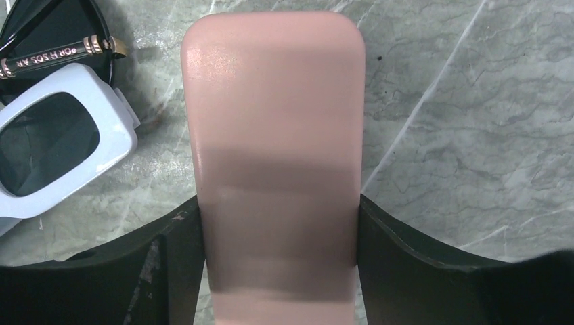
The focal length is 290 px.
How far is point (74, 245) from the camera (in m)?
0.161
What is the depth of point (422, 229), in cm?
16.3
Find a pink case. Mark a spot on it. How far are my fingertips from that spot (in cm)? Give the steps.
Where the fingertips would meet: at (280, 198), depth ≈ 14.9 cm
Pink case: at (274, 121), depth ≈ 10.8 cm
Ahead = object depth - fingertip depth = 10.8 - 14.9 = -4.1 cm
Right of the fingertips ≈ -0.1 cm
Down from the fingertips ≈ -3.3 cm
Straight-line distance = √(ahead² + right² + down²) = √((-4.1)² + (-0.1)² + (-3.3)²) = 5.3 cm
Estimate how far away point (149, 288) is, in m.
0.082
